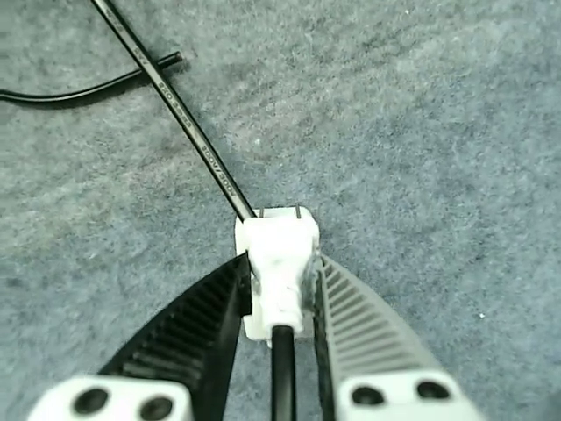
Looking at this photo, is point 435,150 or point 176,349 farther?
point 435,150

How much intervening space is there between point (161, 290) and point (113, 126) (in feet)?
0.224

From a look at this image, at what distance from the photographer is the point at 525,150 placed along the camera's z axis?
0.546 ft

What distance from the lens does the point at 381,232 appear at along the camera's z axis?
6.64 inches

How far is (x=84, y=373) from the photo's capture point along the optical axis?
170mm

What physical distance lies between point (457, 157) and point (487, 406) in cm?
12.3

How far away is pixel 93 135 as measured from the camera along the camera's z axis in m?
0.150

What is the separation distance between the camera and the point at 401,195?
166 mm

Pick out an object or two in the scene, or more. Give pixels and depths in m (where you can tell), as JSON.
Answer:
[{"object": "black cable", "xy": [171, 104]}, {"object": "white two-prong plug", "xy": [278, 249], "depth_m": 0.128}]

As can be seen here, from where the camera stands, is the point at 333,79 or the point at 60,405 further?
the point at 333,79

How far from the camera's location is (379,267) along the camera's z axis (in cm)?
17.2

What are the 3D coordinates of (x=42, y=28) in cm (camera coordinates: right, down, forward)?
(-8.5, -6.5, 14.2)

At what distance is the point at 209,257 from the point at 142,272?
0.092ft

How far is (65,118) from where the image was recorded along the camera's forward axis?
148mm

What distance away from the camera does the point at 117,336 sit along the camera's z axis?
0.552ft

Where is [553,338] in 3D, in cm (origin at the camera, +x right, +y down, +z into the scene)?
(12.9, 6.1, 18.7)

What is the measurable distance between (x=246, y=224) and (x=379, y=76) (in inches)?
3.09

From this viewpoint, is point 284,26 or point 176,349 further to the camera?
point 284,26
